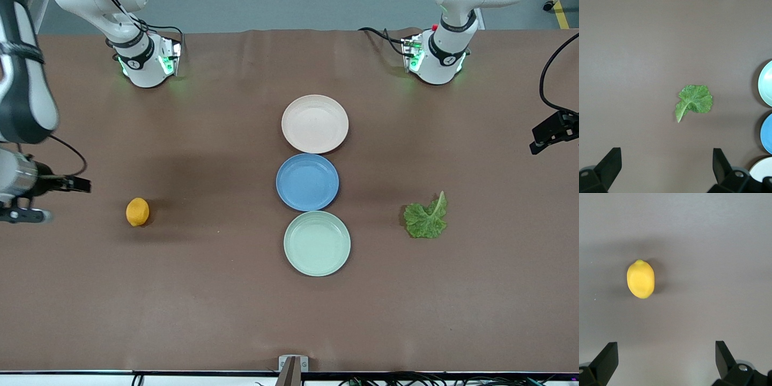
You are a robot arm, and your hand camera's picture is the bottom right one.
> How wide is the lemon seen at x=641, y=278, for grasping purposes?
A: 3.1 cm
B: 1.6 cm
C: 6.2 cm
C
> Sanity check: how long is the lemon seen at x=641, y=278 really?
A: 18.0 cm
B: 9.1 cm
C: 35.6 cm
B
